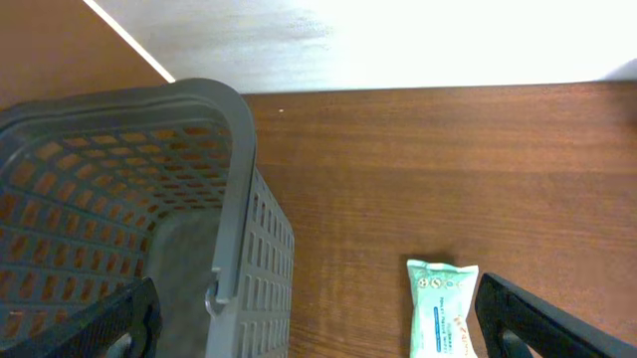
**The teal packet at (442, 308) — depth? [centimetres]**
~38.3 cm.

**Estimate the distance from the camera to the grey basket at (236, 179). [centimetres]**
~21.8 cm.

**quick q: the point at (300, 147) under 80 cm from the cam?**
Yes.

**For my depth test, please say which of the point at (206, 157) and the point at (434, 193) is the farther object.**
The point at (434, 193).

